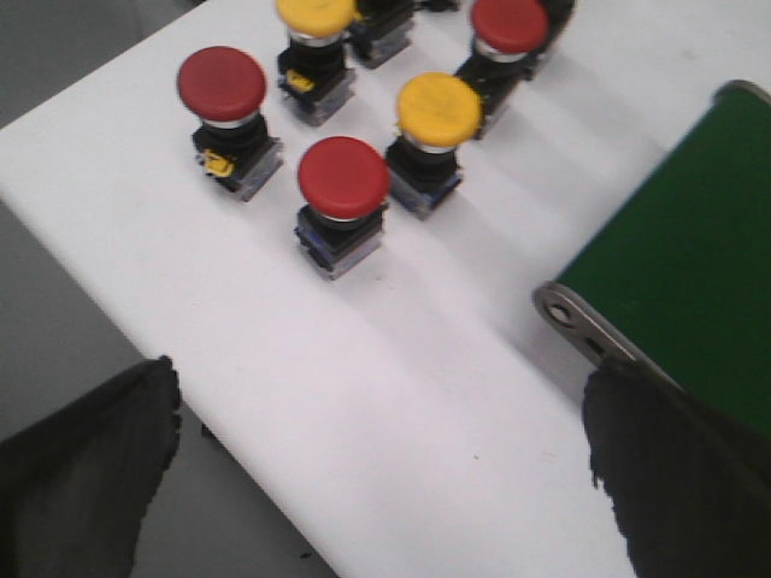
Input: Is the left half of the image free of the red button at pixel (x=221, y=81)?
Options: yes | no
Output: no
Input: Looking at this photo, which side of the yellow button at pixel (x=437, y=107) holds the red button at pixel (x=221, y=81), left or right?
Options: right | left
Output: left
